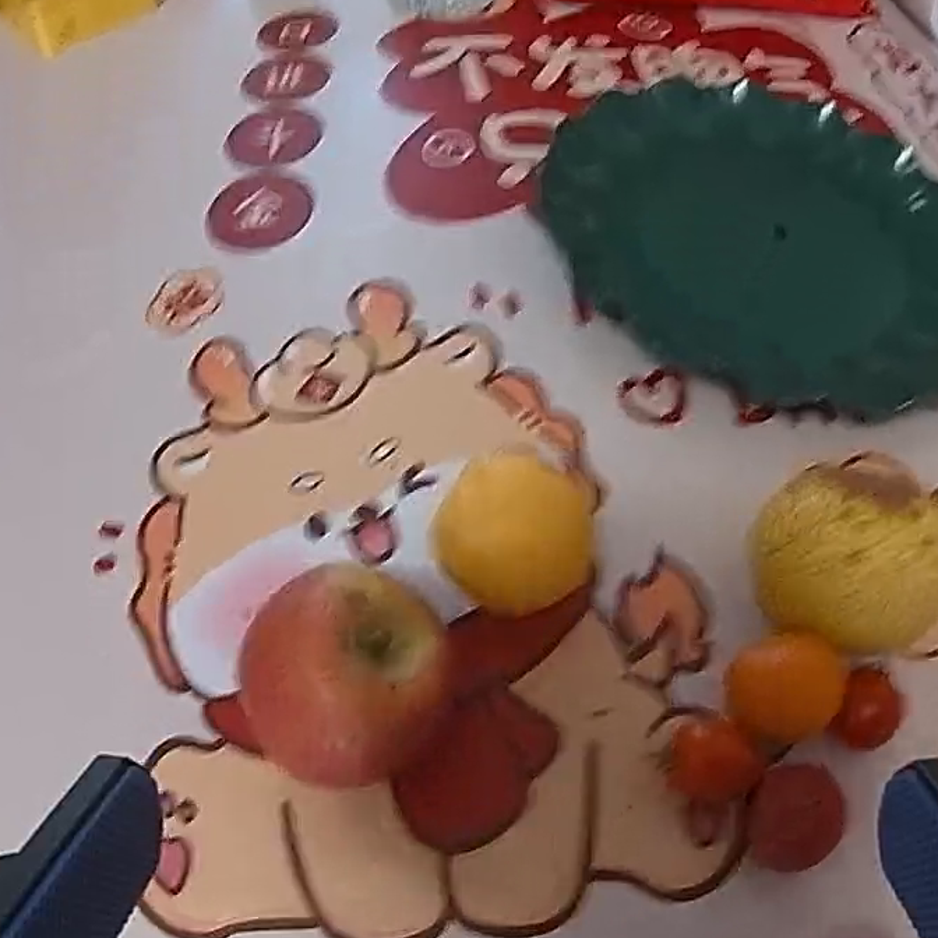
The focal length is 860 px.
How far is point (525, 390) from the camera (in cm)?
34.5
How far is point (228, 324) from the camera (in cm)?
35.7
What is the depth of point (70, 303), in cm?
36.2
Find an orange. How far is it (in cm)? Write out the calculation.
Location: (517, 525)
Edge pixels: (430, 533), (595, 537)
Span in the image = sqrt((595 - 430)^2 + (537 - 533)^2) = 165 px
Real span ≈ 5.2 cm
Distance = focal length * real span / span in the image = 860 * 5.2 / 165 = 27.1 cm
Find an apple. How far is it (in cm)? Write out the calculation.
Location: (349, 674)
Edge pixels: (343, 567), (343, 787)
Span in the image = 787 - 567 = 220 px
Real span ≈ 6.3 cm
Distance = focal length * real span / span in the image = 860 * 6.3 / 220 = 24.6 cm
